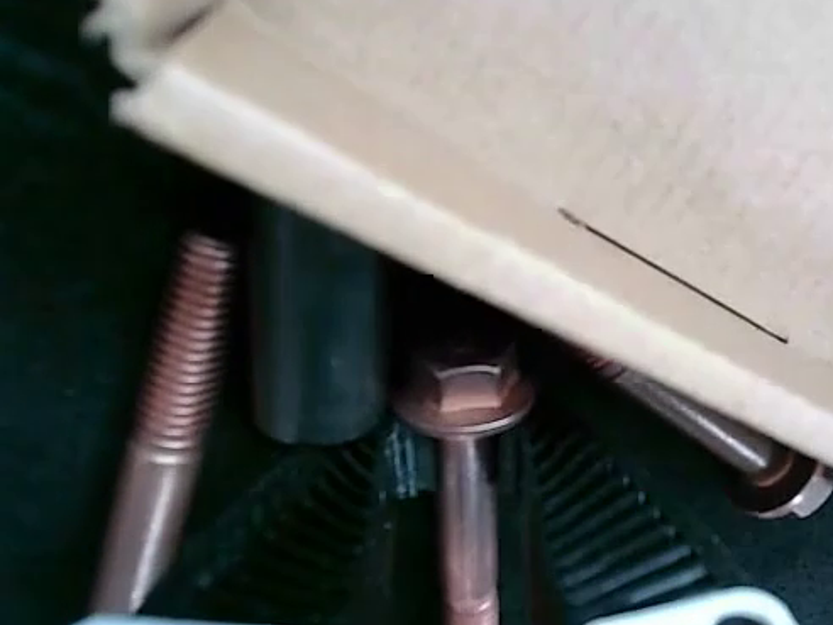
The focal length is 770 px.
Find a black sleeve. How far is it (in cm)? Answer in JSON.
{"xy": [317, 336], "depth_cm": 9.4}
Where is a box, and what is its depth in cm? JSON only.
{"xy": [678, 83], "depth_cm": 10.6}
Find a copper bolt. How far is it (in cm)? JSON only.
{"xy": [461, 393], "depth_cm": 10.1}
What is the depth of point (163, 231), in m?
0.100
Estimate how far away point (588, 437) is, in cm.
10.1
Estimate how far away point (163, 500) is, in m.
0.105
